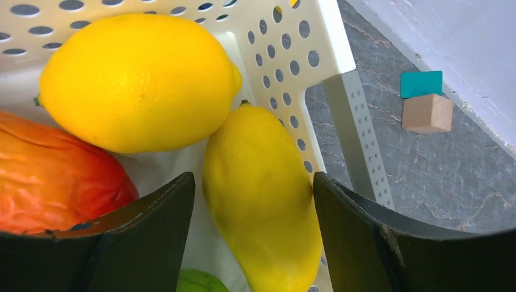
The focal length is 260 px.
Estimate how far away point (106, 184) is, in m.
0.115
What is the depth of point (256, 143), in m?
0.135
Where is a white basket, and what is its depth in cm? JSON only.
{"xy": [292, 36], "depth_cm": 13.5}
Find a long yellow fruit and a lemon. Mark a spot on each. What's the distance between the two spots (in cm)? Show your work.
Long yellow fruit: at (261, 194), depth ≈ 12.8 cm
Lemon: at (137, 79), depth ≈ 10.2 cm
Offset across the image ≈ 7.0 cm
Depth offset = 12.8 - 10.2 = 2.6 cm
Straight-line distance = sqrt(offset across the image^2 + depth offset^2) = sqrt(7.0^2 + 2.6^2) = 7.5 cm
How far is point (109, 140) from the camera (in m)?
0.108
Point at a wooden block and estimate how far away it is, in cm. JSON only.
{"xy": [425, 113], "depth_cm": 24.0}
